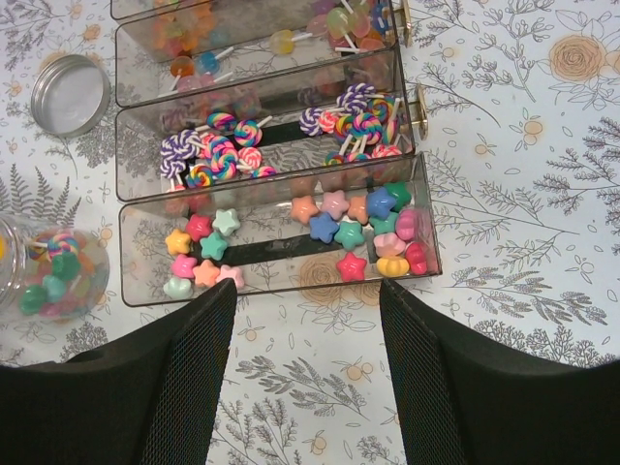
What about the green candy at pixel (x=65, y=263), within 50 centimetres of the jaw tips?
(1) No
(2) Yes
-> 2
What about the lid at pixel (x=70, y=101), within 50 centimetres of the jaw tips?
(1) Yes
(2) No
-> 1
